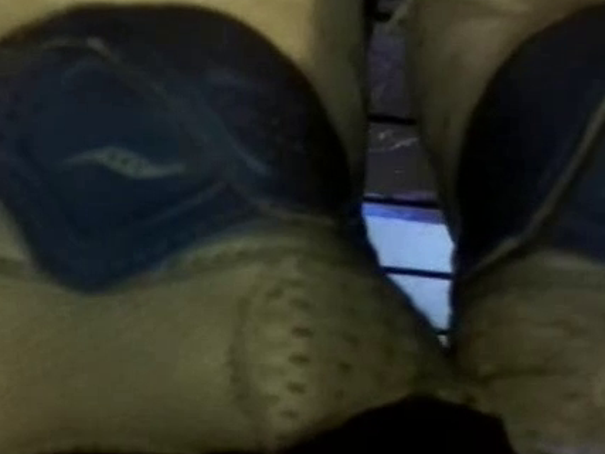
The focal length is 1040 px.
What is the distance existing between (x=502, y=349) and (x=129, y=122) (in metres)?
0.06

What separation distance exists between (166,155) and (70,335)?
0.03m

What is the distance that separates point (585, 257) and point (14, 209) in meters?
0.08

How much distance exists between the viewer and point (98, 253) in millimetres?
131

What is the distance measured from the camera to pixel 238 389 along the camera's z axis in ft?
0.42

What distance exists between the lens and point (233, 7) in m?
0.16

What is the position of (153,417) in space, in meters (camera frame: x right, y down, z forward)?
(-0.019, 0.024, 0.127)

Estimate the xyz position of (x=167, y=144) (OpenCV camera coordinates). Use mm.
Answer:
(-18, -11, 139)

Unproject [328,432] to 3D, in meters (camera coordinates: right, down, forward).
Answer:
(0.003, 0.026, 0.129)

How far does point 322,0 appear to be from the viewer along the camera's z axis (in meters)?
0.17

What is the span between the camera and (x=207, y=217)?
13.6 centimetres

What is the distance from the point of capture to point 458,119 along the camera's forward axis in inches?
7.05

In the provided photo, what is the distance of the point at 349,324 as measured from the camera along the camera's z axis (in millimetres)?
133

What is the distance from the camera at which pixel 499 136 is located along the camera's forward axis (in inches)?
6.60

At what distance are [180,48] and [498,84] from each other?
5.3 centimetres

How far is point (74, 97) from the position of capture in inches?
5.44
